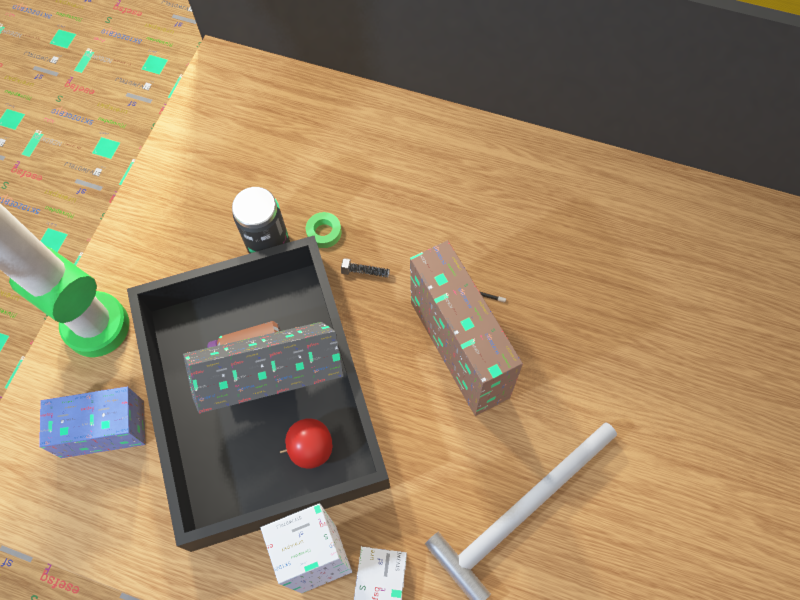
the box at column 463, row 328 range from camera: 109.3 cm.
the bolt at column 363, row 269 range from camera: 129.8 cm.
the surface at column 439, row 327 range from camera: 116.4 cm.
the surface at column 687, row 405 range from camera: 121.5 cm.
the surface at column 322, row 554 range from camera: 94.8 cm.
